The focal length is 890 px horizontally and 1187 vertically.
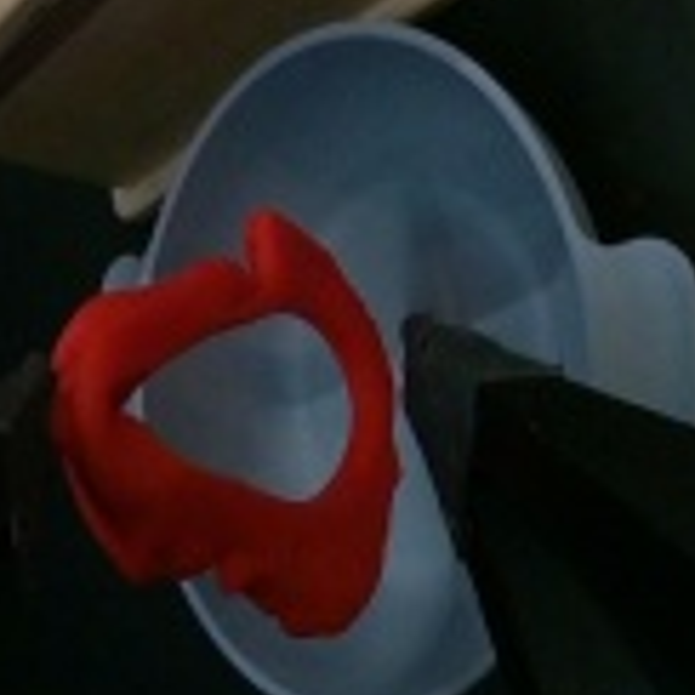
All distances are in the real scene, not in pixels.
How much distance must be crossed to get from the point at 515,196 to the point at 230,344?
0.277 feet

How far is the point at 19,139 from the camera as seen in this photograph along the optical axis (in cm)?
23.4

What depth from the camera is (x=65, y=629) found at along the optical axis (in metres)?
0.310

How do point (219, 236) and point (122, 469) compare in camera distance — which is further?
point (219, 236)

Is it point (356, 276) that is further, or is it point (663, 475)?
point (356, 276)

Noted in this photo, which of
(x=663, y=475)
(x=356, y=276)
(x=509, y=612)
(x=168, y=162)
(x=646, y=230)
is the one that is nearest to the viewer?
(x=663, y=475)

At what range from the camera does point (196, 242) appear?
23.1 centimetres

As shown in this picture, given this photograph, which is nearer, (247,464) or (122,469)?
(122,469)

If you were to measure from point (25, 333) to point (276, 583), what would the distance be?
204mm

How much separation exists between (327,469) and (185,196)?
70 mm

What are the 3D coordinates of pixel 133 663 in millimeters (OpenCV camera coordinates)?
(-70, 77, 292)

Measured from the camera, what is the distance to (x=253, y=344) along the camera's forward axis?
0.252 meters

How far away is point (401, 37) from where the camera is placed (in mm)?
193

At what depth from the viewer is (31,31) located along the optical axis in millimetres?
194

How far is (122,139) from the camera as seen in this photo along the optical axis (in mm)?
256

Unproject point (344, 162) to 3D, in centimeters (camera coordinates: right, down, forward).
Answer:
(-0.1, -3.6, 23.3)

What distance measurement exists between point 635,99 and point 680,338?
69mm

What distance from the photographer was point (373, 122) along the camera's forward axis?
222mm

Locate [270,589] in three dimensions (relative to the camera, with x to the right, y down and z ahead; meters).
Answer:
(-0.014, 0.031, 0.157)

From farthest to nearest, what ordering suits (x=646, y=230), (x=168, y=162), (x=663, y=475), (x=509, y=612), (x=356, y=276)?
(x=168, y=162)
(x=356, y=276)
(x=646, y=230)
(x=509, y=612)
(x=663, y=475)

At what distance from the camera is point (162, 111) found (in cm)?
25.0

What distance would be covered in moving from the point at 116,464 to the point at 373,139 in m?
0.113

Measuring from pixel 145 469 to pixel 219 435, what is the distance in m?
0.106
